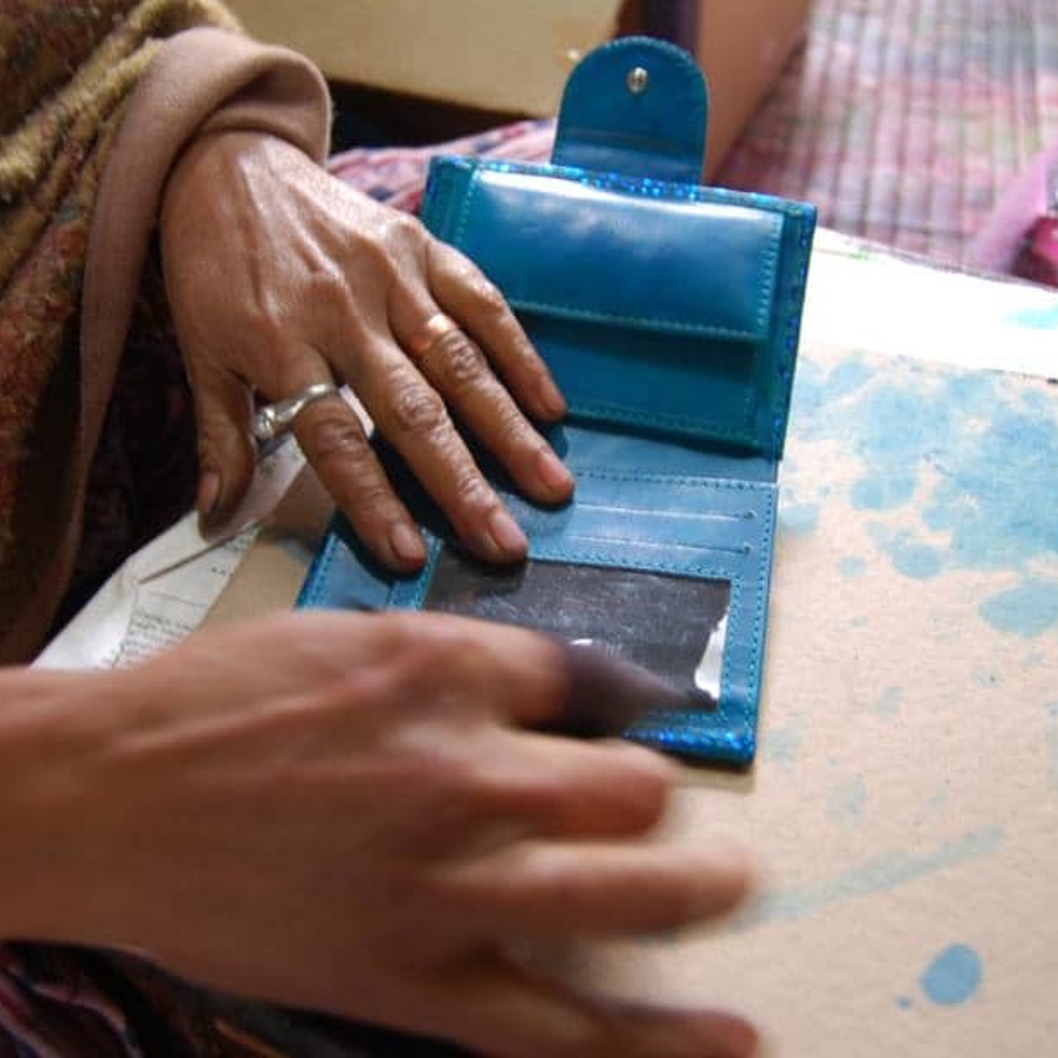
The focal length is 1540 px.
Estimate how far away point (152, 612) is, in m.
0.42
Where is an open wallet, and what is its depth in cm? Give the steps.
Location: (632, 390)
Endpoints: (627, 734), (632, 38)
Size in the image = sqrt((632 - 627)^2 + (734 - 38)^2) = 696 px
True size: about 20.0 cm
Distance from the camera = focal length * true size / size in the image = 1540 * 20.0 / 696 = 44.3 cm
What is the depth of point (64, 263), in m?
0.43
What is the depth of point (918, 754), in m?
0.38
